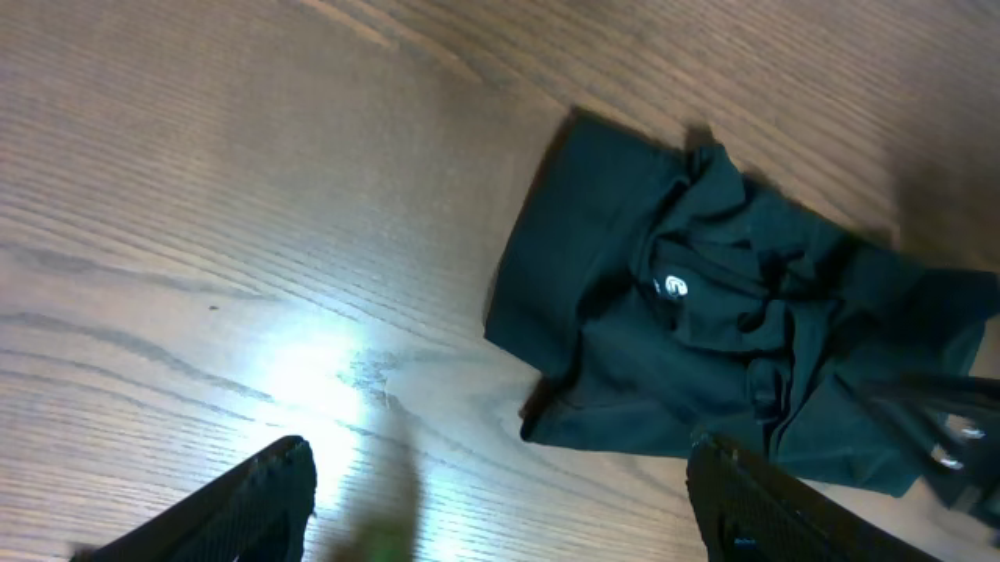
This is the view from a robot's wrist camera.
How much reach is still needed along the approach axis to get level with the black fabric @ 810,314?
Approximately 26.0 cm
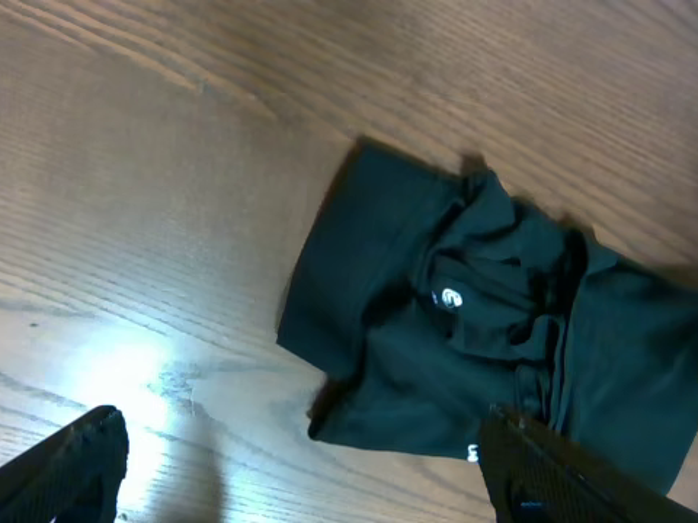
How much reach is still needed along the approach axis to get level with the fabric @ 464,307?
Approximately 24.5 cm
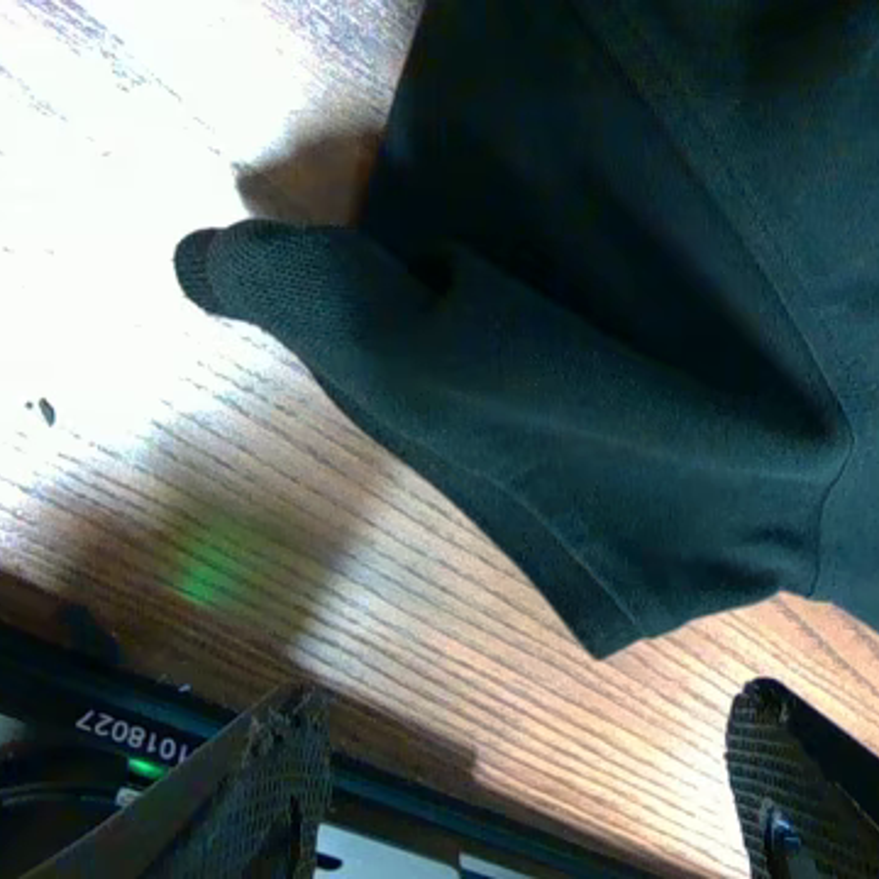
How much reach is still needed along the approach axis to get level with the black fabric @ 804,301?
Approximately 11.2 cm
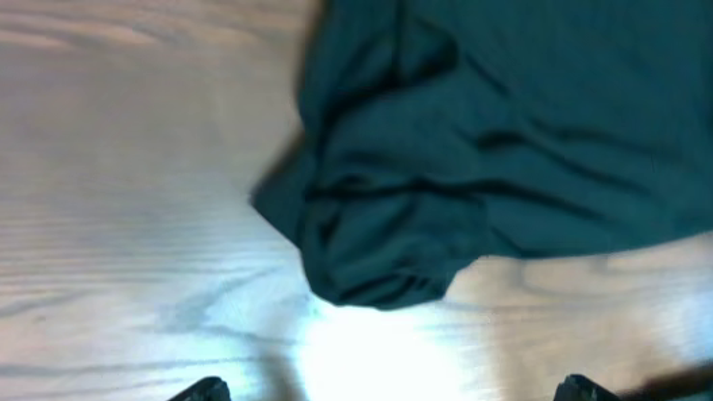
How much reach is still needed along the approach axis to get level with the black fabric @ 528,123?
Approximately 32.9 cm
